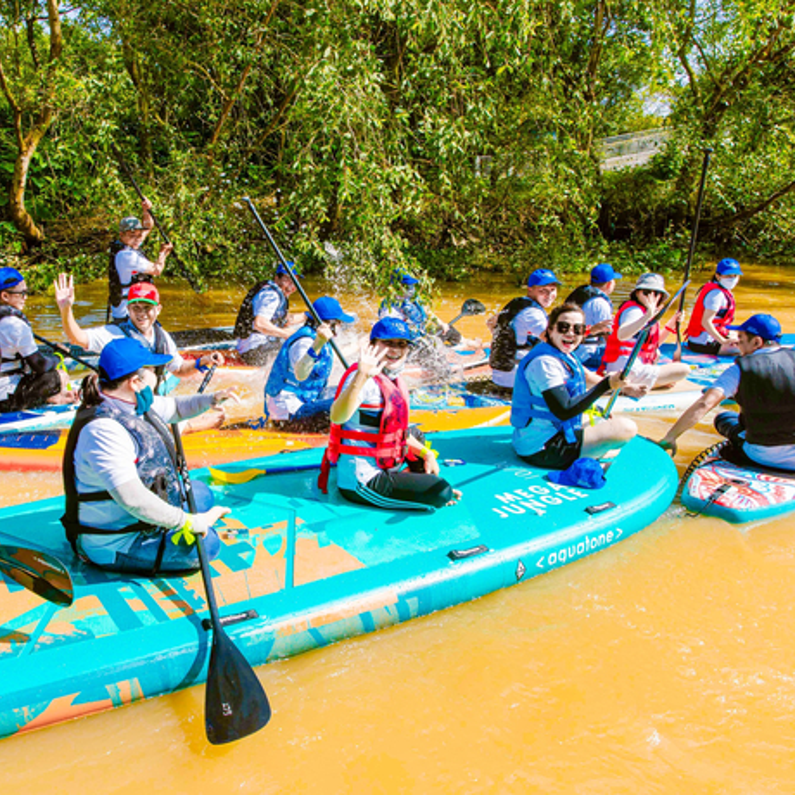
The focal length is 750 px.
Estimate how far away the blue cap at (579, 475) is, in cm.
428.9
